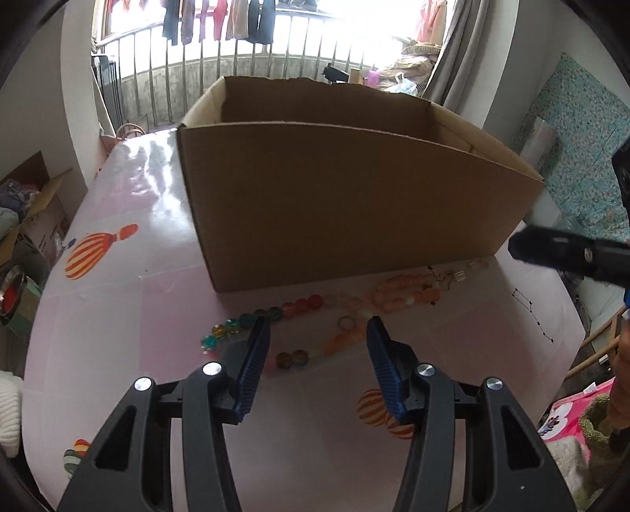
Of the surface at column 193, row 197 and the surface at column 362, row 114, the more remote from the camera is the surface at column 362, row 114.
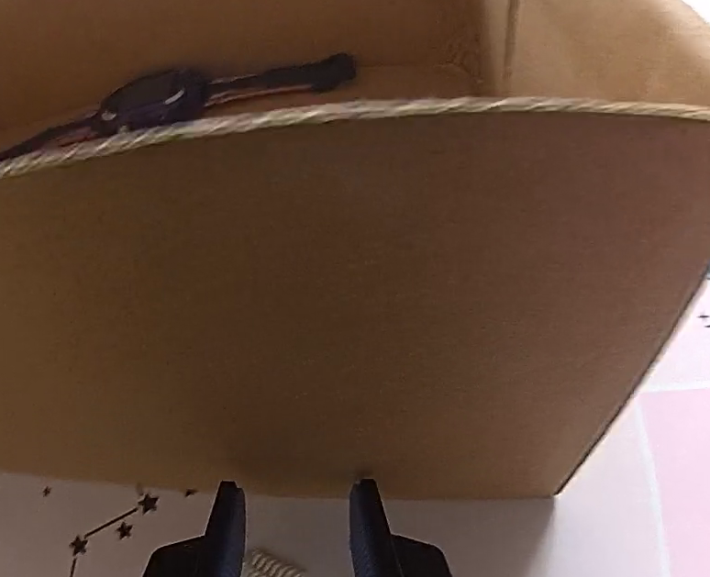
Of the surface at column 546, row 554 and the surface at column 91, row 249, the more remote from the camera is the surface at column 546, row 554.
